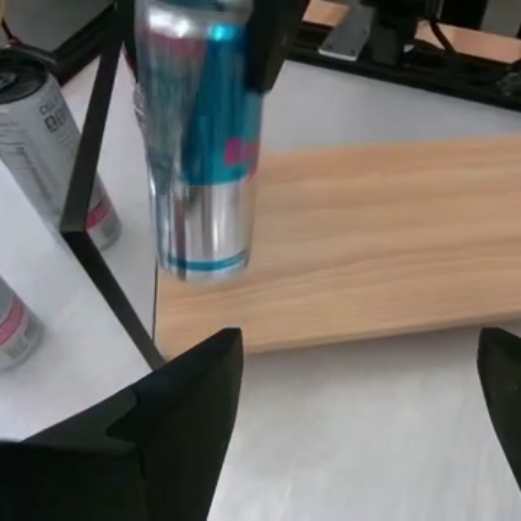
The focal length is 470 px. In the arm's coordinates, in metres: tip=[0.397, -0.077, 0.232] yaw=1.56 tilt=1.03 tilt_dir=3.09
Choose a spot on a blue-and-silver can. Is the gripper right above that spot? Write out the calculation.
Blue-and-silver can: at (201, 106)
Where the gripper would land: below the picture
Gap right in the picture ≈ -0.054 m
Gap up in the picture ≈ 0.110 m
Picture right, in the arm's axes = (cos(yaw), sin(yaw)) = (cos(1.56), sin(1.56)) = (0.011, 1.000)
Picture up, in the arm's axes = (-sin(yaw), cos(yaw)) = (-1.000, 0.011)
Move = gap right · picture right + gap up · picture up = -0.054 · (0.011, 1.000) + 0.110 · (-1.000, 0.011) = (-0.111, -0.053) m
Target = tip + move = (0.397, -0.077) + (-0.111, -0.053) = (0.286, -0.130) m
Length of the move = √((-0.111)² + (-0.053)²) = 0.123 m
Lined up (within 0.02 m)? 0.123 ≥ 0.02, so no
